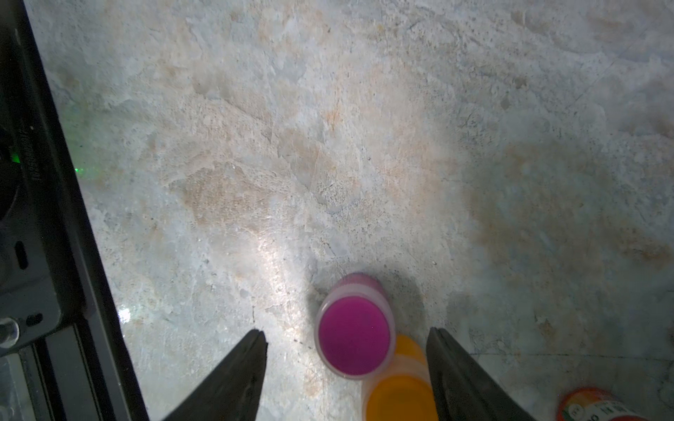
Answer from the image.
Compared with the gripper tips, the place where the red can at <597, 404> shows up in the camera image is lower.
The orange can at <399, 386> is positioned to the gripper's right.
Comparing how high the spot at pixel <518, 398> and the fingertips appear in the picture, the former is lower.
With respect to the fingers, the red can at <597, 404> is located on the right.
